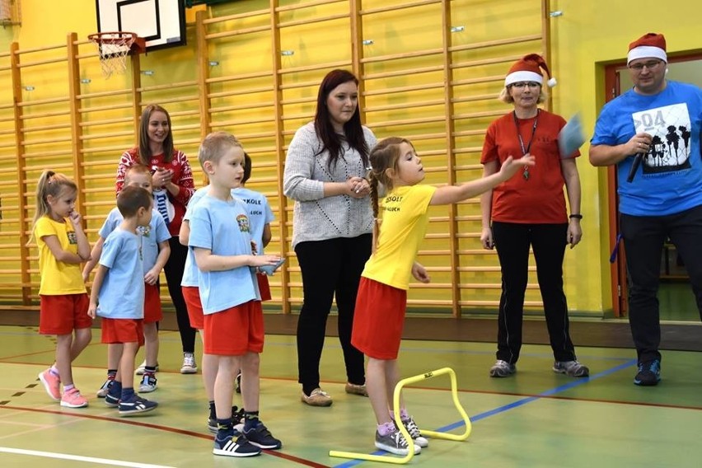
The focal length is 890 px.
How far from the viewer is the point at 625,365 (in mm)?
4723

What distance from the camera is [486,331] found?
6.28m

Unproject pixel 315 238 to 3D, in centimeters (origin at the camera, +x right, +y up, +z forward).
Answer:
(-16, -2, 404)

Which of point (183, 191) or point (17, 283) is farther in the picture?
point (17, 283)

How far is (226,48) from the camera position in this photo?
337 inches

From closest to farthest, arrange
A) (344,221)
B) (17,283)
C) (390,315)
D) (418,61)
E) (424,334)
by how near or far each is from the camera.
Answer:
(390,315), (344,221), (424,334), (418,61), (17,283)

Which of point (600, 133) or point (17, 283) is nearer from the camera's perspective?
point (600, 133)

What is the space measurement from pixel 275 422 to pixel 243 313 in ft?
2.19

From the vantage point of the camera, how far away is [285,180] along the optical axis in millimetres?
4039

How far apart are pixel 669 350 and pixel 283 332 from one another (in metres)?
2.83

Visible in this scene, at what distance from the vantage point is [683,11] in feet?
20.9

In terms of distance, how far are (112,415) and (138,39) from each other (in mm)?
5339

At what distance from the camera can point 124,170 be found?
15.6 feet

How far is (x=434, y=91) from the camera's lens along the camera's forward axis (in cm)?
750

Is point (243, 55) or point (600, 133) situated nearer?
point (600, 133)

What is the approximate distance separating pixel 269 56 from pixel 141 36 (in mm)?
1315

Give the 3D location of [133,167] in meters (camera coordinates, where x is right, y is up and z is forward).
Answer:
(-1.10, 0.34, 4.50)

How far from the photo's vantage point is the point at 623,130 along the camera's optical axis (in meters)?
4.18

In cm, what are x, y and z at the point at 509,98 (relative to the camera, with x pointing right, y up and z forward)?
(81, 70, 455)

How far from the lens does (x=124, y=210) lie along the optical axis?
4.20 m

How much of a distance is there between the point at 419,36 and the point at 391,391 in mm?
4779

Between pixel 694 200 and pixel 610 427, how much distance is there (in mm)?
1238

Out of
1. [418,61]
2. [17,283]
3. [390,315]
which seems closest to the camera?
[390,315]
